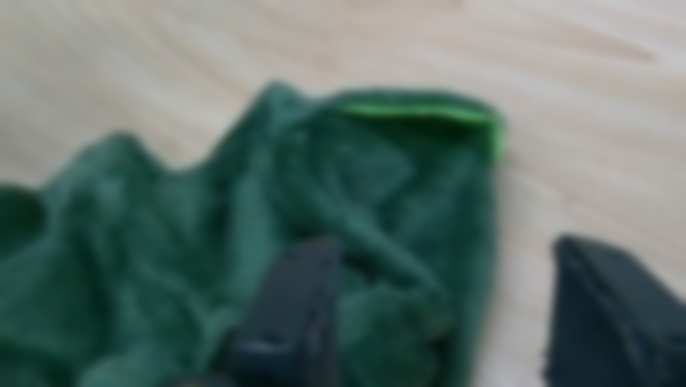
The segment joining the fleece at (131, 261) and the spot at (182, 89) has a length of 0.088 m.
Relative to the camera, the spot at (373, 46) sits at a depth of 0.240 m.
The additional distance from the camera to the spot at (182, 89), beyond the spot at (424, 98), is 0.067 m.
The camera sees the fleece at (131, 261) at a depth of 0.180 m.
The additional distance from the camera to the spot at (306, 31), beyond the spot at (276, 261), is 0.158 m.
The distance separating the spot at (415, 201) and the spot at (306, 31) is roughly 0.108 m.
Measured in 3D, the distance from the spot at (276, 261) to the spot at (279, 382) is 0.026 m.
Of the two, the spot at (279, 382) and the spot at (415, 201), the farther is the spot at (415, 201).
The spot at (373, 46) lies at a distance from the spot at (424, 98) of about 0.066 m.
